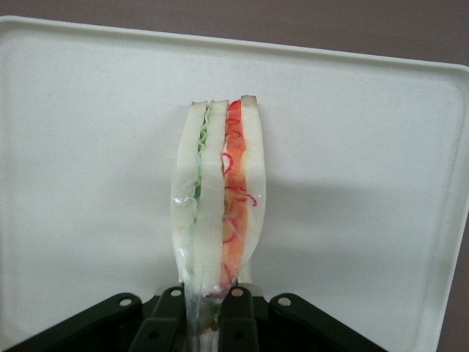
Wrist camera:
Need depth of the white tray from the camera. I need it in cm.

22.5

